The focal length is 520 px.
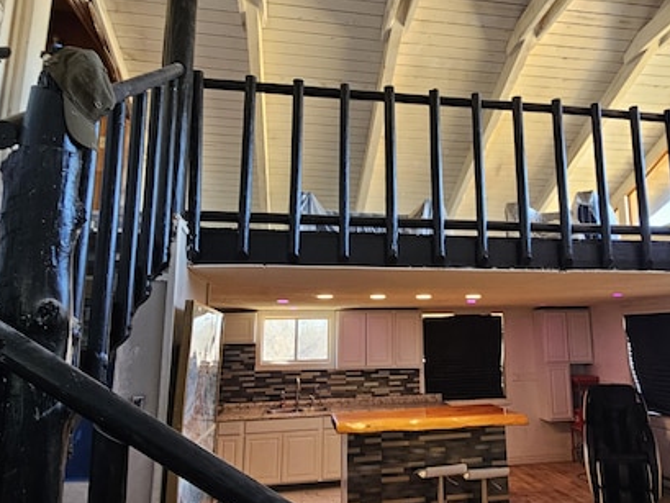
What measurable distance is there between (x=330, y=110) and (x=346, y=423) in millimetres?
3242

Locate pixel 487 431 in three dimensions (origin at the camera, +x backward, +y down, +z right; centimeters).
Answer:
(-447, 155, 133)

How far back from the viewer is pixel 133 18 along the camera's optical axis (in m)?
5.15

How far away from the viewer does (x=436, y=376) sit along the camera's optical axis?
6.52m

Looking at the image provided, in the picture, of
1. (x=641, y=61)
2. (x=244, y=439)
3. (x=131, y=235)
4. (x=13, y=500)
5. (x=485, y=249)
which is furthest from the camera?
(x=244, y=439)

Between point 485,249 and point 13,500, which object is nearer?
point 13,500

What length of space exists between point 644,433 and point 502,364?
7.28 ft

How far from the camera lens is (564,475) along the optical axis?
5695mm

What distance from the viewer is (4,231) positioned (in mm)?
997

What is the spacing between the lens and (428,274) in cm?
301

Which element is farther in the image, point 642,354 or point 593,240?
point 642,354

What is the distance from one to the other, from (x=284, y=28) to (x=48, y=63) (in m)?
4.32

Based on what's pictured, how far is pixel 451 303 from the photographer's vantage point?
5.84 m

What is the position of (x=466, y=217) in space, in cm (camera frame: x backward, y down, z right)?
(-680, -46, 177)

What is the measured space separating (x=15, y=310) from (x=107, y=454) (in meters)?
0.29

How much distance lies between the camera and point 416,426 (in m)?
4.19

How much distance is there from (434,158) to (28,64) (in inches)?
105

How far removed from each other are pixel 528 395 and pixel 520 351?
56cm

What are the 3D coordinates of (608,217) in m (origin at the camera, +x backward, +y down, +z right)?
(-2.80, -0.20, 1.57)

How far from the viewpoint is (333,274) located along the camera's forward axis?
2.92 meters

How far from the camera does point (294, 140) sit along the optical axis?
260 centimetres

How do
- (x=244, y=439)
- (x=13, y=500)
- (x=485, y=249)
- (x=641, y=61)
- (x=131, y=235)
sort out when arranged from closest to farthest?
1. (x=13, y=500)
2. (x=131, y=235)
3. (x=485, y=249)
4. (x=641, y=61)
5. (x=244, y=439)

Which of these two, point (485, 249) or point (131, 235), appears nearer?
point (131, 235)
